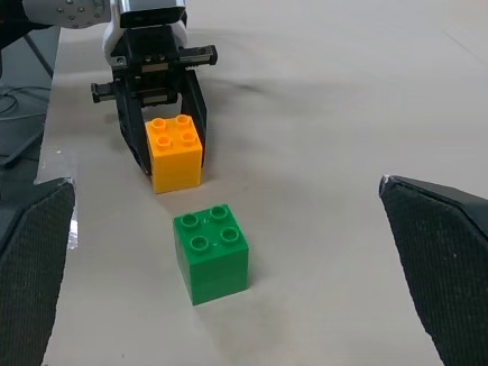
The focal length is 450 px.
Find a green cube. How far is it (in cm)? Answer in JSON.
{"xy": [212, 249], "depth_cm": 20.7}
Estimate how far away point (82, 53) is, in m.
0.432
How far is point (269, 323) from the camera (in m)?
0.216
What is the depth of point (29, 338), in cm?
7.2
